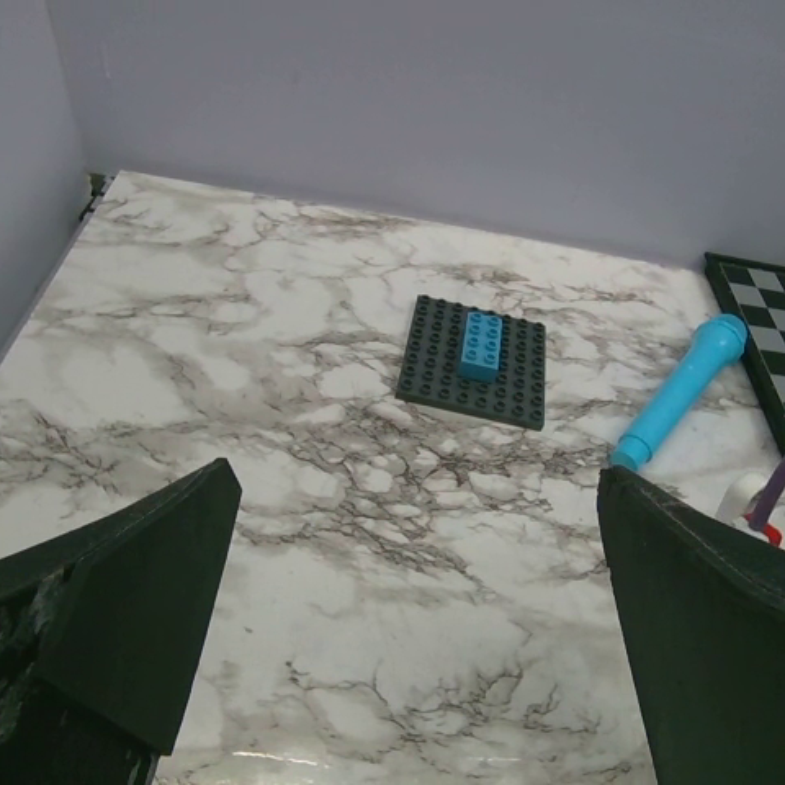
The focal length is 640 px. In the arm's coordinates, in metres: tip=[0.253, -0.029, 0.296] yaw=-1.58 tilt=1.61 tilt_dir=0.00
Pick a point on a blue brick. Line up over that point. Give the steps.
Blue brick: pixel (484, 344)
Spot straight below the gripper: (325, 768)
Gap right in the image ≈ 0.095 m
Gap up in the image ≈ 0.325 m
Image right, in the arm's axes = (cos(yaw), sin(yaw)) = (cos(-1.58), sin(-1.58)) = (-0.009, -1.000)
Image up, in the arm's axes = (-sin(yaw), cos(yaw)) = (1.000, -0.009)
Move = gap right × image right + gap up × image up = 0.095 × (-0.009, -1.000) + 0.325 × (1.000, -0.009) = (0.324, -0.098) m
Goal = tip + move = (0.253, -0.029) + (0.324, -0.098) = (0.577, -0.127) m
Length of the move = √(0.324² + (-0.098)²) = 0.338 m
Lined up before the move (within 0.02 m)? 0.338 ≥ 0.02, so no
